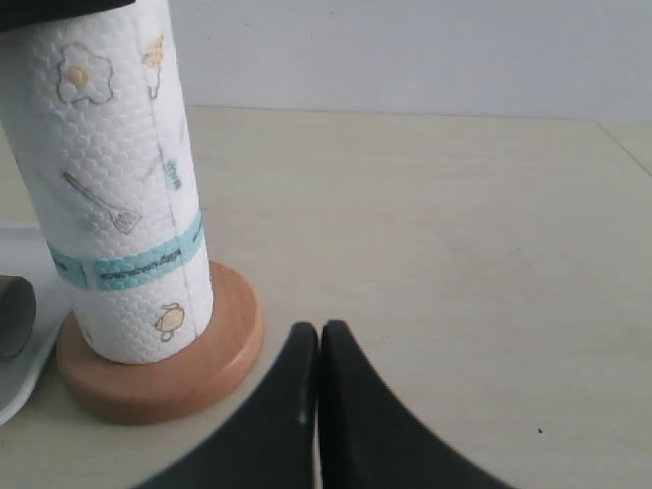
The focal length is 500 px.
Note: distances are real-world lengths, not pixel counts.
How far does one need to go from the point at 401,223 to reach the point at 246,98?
1.027ft

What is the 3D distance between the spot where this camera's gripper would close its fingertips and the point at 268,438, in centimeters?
5.0

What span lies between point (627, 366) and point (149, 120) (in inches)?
12.97

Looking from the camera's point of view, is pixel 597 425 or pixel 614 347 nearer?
pixel 597 425

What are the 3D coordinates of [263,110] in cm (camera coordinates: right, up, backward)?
(-8.1, 15.0, -66.5)

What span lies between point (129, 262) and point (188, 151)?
0.201 ft

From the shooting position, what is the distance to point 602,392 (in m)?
0.317

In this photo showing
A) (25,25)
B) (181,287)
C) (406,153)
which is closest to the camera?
(25,25)

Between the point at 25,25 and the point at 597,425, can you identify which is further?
the point at 597,425

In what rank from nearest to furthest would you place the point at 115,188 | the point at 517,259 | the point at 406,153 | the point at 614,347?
the point at 115,188 < the point at 614,347 < the point at 517,259 < the point at 406,153

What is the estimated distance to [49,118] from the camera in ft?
0.637

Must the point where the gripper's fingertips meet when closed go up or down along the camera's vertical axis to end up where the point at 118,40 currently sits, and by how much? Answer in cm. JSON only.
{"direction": "up", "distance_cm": 10.0}

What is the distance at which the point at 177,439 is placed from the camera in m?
0.284

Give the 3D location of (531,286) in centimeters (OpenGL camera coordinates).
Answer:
(16.2, -4.9, -39.6)

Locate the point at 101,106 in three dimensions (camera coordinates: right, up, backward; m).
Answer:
(-0.087, 0.045, -0.196)

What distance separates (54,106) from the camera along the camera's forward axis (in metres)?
0.191

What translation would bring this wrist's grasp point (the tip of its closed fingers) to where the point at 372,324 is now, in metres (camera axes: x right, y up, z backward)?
(0.035, -0.040, -0.238)

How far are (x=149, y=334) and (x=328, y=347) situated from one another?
0.212m

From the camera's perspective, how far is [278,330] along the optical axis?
13.84 inches

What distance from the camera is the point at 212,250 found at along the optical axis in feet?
1.389

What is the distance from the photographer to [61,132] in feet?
0.650

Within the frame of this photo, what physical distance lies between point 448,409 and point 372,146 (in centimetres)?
35.2

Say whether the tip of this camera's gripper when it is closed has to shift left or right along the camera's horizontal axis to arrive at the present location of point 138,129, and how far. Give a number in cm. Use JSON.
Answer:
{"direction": "left", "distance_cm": 7.7}

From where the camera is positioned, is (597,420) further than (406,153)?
No

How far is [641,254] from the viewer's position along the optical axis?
43.4 centimetres

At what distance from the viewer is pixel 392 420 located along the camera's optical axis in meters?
0.076

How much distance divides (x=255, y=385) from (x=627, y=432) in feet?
0.726
